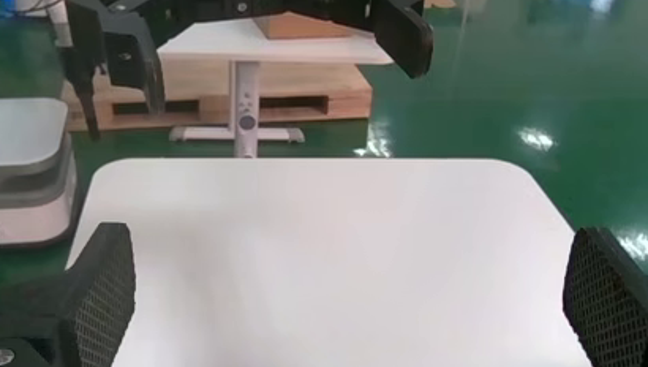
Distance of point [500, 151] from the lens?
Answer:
Around 263.1 cm.
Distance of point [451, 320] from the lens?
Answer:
Around 66.6 cm.
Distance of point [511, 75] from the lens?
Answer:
Around 321.7 cm.
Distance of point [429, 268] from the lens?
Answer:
Around 73.5 cm.
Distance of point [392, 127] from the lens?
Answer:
Around 281.2 cm.
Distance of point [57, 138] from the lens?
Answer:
Around 201.8 cm.
